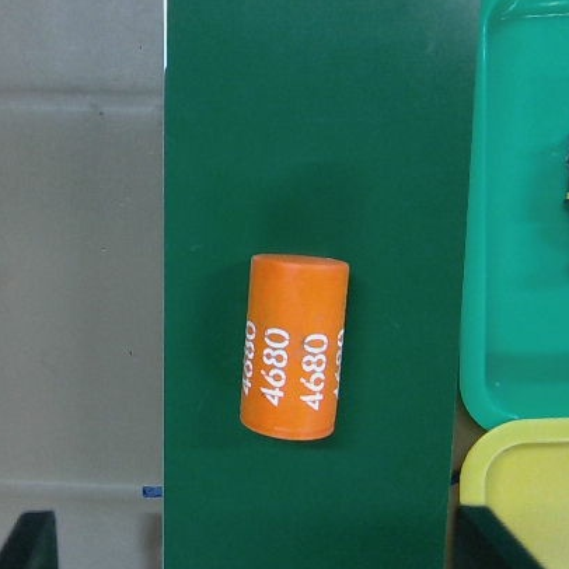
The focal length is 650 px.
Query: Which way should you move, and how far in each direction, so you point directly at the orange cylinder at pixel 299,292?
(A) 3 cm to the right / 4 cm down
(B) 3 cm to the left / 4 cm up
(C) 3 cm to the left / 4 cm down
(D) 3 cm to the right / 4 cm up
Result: D
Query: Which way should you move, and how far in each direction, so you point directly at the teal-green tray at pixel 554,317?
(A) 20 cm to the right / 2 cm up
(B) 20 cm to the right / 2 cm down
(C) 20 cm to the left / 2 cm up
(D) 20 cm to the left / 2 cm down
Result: A
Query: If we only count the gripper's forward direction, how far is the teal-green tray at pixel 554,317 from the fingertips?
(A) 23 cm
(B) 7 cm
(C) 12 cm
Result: A
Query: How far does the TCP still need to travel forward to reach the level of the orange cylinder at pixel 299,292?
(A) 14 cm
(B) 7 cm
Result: A
